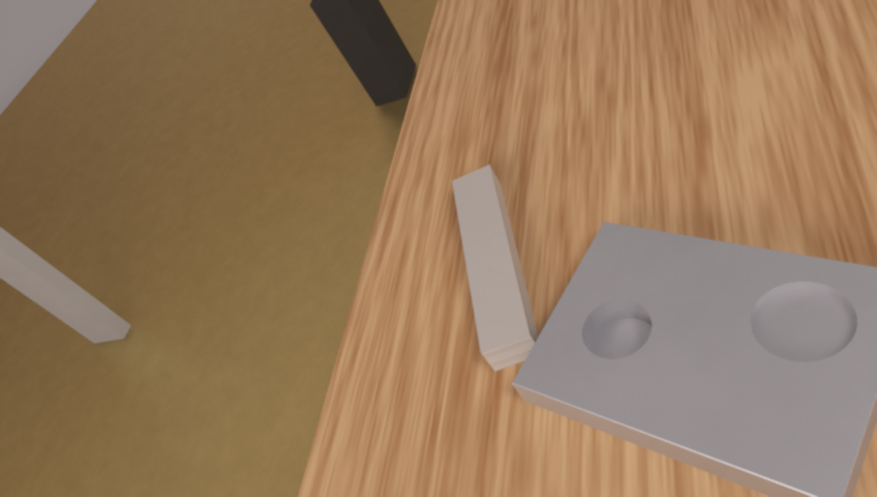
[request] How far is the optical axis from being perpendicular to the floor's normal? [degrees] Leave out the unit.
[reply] 41
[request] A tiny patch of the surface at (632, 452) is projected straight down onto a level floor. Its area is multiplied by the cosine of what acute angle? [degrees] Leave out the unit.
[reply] 0
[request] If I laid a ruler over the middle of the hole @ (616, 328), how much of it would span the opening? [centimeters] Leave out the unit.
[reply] 3
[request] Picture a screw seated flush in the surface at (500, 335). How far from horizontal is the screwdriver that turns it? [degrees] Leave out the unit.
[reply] 90
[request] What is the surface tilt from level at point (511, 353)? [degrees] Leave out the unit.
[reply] 90
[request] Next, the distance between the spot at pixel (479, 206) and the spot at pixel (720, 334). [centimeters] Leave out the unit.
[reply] 17
